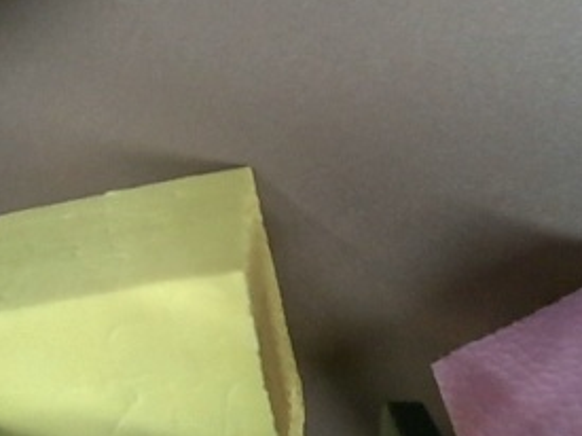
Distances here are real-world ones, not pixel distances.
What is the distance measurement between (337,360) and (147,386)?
0.078 metres

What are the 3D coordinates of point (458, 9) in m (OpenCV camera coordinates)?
(0.037, -0.046, 0.183)

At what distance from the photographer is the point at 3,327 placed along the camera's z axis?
5.53 inches

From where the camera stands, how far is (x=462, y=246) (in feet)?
0.667

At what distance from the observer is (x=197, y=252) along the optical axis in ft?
0.491

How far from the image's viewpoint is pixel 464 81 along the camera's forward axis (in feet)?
0.620

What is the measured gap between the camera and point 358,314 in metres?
0.209

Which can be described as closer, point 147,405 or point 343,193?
point 147,405

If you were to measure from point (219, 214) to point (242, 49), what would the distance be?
4.2 cm

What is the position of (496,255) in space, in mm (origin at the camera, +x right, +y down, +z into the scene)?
(48, 8, 204)

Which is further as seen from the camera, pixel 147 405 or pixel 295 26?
pixel 295 26

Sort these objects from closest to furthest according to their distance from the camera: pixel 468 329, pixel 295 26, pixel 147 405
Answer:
pixel 147 405 < pixel 295 26 < pixel 468 329

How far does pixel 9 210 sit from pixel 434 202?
0.337 feet

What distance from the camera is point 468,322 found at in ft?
0.690

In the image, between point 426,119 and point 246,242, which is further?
point 426,119

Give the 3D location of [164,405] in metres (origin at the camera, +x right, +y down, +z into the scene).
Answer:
(-0.022, 0.032, 0.145)

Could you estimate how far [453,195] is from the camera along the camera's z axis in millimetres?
199

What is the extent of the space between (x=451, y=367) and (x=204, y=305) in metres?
0.088

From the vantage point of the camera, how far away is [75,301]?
0.459 feet

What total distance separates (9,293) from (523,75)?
12.1cm

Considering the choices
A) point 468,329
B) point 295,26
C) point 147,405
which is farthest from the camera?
point 468,329

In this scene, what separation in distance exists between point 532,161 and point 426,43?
1.48 inches

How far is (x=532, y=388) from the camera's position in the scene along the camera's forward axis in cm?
18.6
